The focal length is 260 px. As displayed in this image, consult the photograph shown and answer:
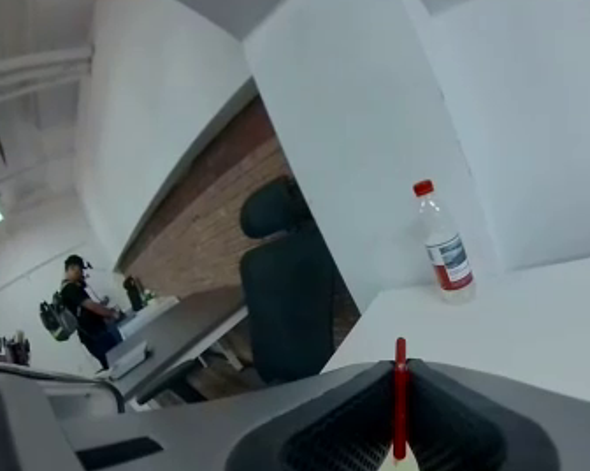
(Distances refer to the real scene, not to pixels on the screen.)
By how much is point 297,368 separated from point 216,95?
34.92 inches

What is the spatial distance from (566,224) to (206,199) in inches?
56.46

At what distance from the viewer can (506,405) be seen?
49 mm

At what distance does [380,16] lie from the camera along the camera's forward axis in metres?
0.36

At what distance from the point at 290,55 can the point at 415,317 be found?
0.59m

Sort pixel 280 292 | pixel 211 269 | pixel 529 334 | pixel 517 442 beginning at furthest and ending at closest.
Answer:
pixel 211 269
pixel 280 292
pixel 529 334
pixel 517 442

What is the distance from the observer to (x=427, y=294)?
468 mm

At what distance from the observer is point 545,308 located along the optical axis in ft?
0.83

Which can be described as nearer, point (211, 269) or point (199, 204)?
point (199, 204)

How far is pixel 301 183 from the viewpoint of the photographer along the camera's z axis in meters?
0.65

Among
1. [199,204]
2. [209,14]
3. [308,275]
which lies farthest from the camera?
[199,204]

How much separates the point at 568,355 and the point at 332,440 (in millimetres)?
316

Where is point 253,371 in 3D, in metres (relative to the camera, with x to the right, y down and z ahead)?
(-0.358, 1.018, 2.004)

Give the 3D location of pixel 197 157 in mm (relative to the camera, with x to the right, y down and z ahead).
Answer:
(-458, -346, 1250)

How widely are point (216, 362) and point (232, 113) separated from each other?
7.384ft

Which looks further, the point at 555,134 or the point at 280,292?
the point at 280,292

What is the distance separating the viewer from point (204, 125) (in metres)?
0.93

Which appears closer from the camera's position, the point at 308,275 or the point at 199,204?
the point at 308,275

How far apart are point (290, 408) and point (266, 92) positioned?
66.7 centimetres

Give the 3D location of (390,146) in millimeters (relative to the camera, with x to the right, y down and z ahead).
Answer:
(164, -162, 442)

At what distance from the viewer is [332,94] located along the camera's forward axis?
486 mm

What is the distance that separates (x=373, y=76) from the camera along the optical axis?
1.356ft

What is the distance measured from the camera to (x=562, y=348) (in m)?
0.19
